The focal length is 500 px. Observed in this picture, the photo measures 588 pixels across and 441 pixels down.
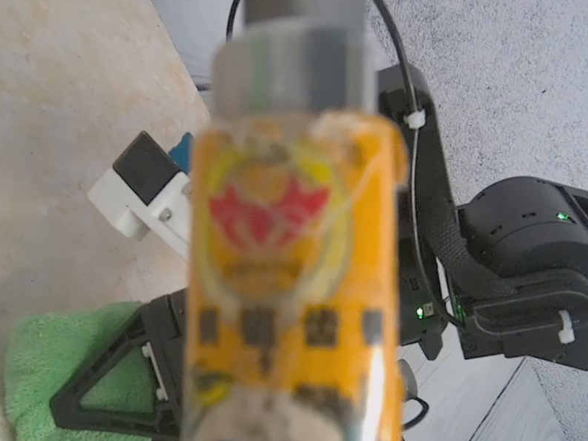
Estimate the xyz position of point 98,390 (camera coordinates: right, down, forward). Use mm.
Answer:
(-97, 80, 231)

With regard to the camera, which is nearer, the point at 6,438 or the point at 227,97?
the point at 227,97

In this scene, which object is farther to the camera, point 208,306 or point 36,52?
point 36,52

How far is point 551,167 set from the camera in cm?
60.6

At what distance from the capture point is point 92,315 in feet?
0.819

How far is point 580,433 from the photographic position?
64.2cm

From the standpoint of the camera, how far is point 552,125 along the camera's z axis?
0.599m

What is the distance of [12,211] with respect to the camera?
0.307 meters

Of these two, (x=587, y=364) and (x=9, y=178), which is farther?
(x=9, y=178)

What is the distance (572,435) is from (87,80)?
0.699m

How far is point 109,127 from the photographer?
0.444 meters

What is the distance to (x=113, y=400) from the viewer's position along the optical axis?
233 mm

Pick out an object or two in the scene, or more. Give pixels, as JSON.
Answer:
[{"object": "orange-labelled wooden-handled sickle", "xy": [288, 366]}]

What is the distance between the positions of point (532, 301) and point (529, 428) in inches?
21.76

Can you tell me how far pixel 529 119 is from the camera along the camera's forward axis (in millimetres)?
606

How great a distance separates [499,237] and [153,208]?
0.158 meters

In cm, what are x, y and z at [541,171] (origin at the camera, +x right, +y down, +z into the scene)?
(28.6, -4.8, 61.0)

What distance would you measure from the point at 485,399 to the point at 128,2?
0.646 meters
